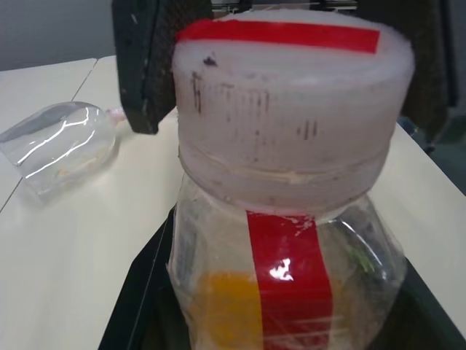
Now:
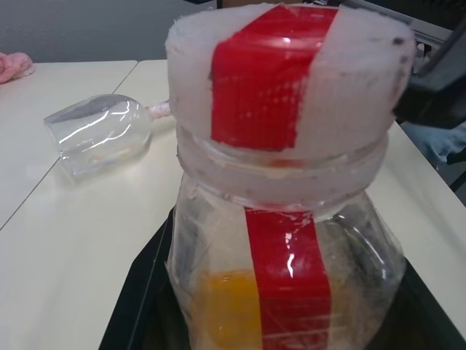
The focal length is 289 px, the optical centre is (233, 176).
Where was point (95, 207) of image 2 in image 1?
[68, 225]
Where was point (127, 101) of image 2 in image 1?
[86, 108]
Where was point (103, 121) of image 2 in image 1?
[61, 134]
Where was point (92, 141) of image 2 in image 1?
[52, 157]
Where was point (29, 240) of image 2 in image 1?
out of view
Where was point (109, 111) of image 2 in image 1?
[67, 122]
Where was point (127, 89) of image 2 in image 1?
[86, 93]
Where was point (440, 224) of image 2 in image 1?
[421, 193]
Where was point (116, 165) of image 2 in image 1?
[84, 176]
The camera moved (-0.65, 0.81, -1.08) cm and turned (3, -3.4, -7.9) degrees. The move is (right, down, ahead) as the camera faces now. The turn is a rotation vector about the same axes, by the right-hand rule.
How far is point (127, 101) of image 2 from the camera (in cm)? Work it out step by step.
Same point in image 1: (86, 108)
Lens distortion: small
Without the rotation = (86, 108) rotated by (-3, 3.4, 7.9) degrees = (118, 108)
Shift in x = 118 − 127 = -9 px, too small to triangulate
Depth ≈ 28.7 cm
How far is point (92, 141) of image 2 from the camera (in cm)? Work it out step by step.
Same point in image 1: (52, 157)
Lens distortion: small
Without the rotation = (52, 157) rotated by (-3, 3.4, 7.9) degrees = (79, 150)
Shift in x = 79 − 92 = -13 px
Pixels from centre = 79 − 233 = -154 px
Depth = (focal length × move right − pixels from centre × move ahead) ÷ shift = (289 × (-0.65) − (-154) × (-1.08)) ÷ (-13) = (-187.85 − 166.32) ÷ (-13) = -354.17 ÷ (-13) = 27.2 cm
